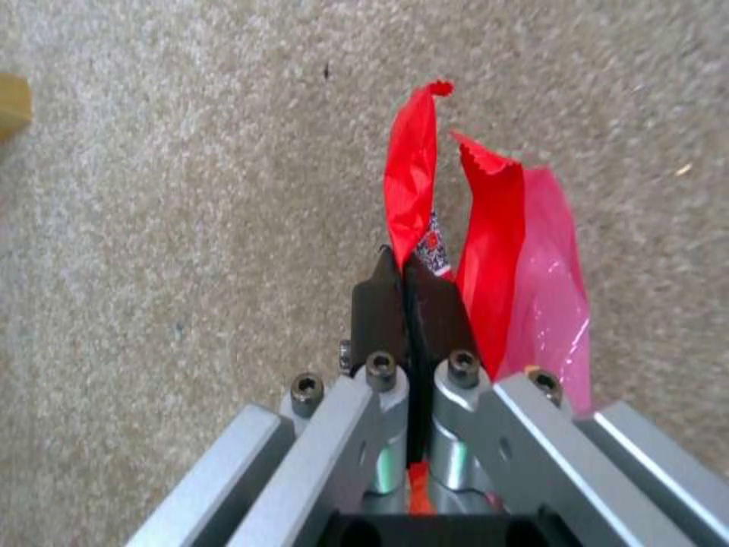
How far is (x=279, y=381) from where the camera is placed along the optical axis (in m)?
0.171

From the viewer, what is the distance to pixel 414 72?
152mm

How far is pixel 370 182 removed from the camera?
15.5 cm
